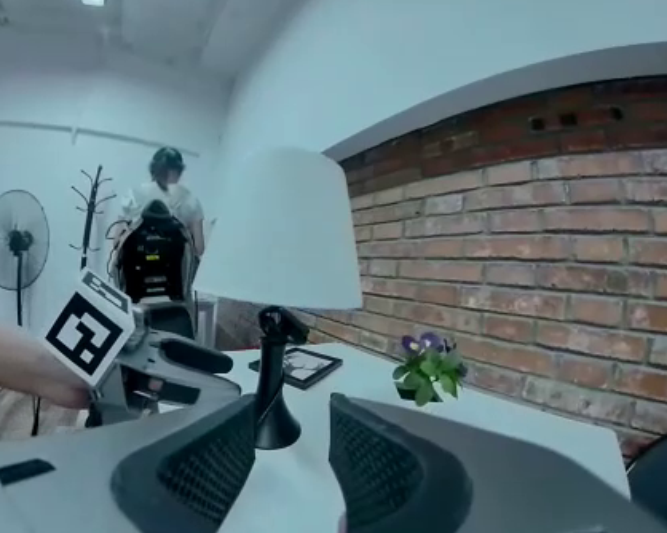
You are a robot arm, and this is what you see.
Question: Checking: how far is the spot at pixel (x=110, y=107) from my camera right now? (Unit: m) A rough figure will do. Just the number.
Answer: 1.50

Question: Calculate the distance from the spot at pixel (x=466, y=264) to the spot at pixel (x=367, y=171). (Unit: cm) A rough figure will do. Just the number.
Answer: 49

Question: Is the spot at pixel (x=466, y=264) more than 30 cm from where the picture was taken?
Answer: Yes.

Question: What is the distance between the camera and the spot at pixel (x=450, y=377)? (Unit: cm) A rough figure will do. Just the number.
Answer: 31

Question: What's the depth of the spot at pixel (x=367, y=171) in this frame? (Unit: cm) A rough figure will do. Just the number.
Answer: 86

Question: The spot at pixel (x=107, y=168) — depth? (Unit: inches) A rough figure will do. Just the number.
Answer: 61

